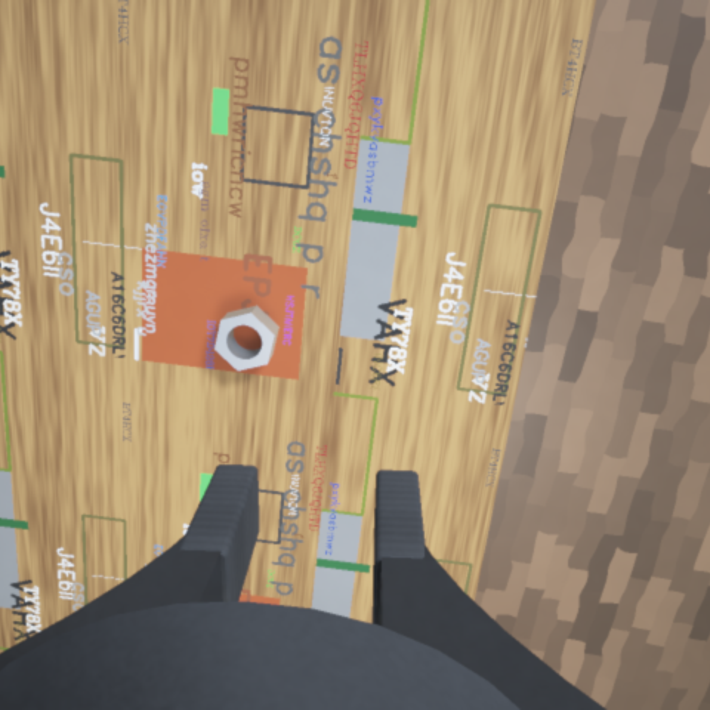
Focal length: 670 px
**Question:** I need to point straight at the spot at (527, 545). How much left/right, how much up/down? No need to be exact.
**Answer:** 91 mm right / 145 mm down

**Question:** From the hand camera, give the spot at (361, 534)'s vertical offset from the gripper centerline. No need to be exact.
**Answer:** 141 mm down

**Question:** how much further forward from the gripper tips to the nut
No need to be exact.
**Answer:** 188 mm

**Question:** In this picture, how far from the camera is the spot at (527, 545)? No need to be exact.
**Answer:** 357 mm

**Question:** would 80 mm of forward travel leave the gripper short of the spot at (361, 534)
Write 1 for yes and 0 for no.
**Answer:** 1

